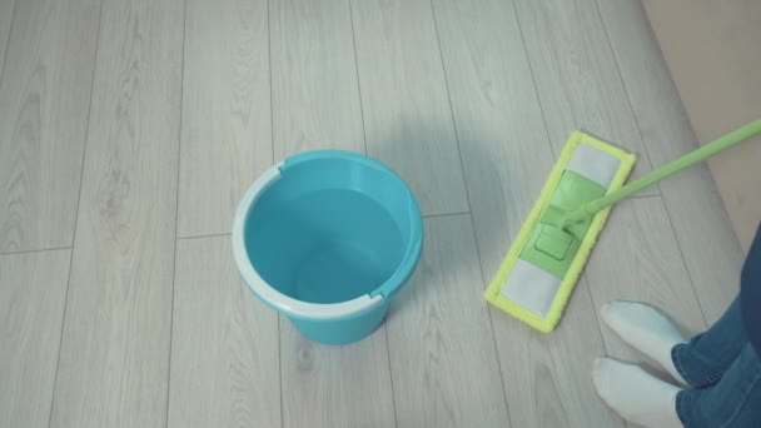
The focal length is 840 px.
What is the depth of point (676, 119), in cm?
170.6
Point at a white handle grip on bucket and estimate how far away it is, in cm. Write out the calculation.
Position in the image: (269, 289)
Endpoints: (237, 210), (328, 318)
Size in the image = sqrt((328 - 237)^2 + (318 - 210)^2) = 141 px
Physical size: about 20.6 cm
Distance from the camera = focal length * physical size / size in the image = 840 * 20.6 / 141 = 122.7 cm
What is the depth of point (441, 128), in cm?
168.5
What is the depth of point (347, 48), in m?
1.757
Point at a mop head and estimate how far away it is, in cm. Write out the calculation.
Position in the image: (552, 244)
Endpoints: (517, 317), (602, 142)
Size in the image = sqrt((602 - 517)^2 + (317 - 142)^2) = 195 px
Physical size: about 36.2 cm
Distance from the camera = focal length * physical size / size in the image = 840 * 36.2 / 195 = 155.9 cm
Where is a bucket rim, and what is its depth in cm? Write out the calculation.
Position in the image: (307, 305)
Endpoints: (234, 225), (409, 275)
Size in the image = sqrt((409 - 234)^2 + (275 - 225)^2) = 182 px
Physical size: about 26.6 cm
Distance from the camera = focal length * physical size / size in the image = 840 * 26.6 / 182 = 122.8 cm
